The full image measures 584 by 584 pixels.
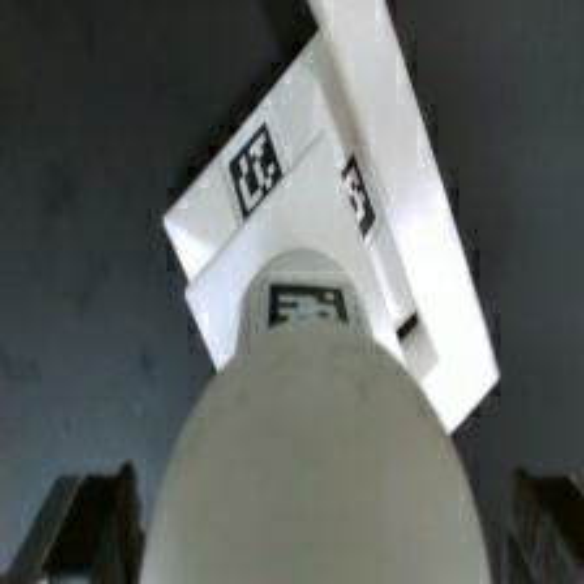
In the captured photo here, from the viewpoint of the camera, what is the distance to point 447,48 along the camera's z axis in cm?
18.9

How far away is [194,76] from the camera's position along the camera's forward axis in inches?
7.33

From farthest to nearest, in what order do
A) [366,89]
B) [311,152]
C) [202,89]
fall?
[202,89]
[366,89]
[311,152]

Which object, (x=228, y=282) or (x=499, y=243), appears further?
(x=499, y=243)

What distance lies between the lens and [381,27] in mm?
156

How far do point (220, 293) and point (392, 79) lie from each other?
8.1 cm

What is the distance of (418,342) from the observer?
187 millimetres

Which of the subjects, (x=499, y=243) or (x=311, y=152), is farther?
(x=499, y=243)

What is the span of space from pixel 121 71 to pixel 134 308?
0.062 meters

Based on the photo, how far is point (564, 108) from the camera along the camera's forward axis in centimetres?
19.6

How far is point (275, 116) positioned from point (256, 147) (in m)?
0.011

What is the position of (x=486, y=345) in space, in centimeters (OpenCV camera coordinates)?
(8.2, 1.4, 17.9)

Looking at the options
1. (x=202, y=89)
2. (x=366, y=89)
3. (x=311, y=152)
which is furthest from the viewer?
(x=202, y=89)

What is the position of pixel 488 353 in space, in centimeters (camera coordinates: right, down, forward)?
(8.4, 1.6, 18.0)

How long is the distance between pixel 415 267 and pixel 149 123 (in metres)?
0.124

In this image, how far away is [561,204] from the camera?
20.2 cm

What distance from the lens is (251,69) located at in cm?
18.7

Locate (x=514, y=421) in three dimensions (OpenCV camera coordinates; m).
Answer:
(0.116, 0.040, 0.219)

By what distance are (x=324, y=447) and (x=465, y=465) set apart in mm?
185

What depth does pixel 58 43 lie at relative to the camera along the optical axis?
18.2 centimetres

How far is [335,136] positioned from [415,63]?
0.150ft

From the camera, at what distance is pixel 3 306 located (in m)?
0.198

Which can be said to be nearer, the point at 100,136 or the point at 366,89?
the point at 366,89
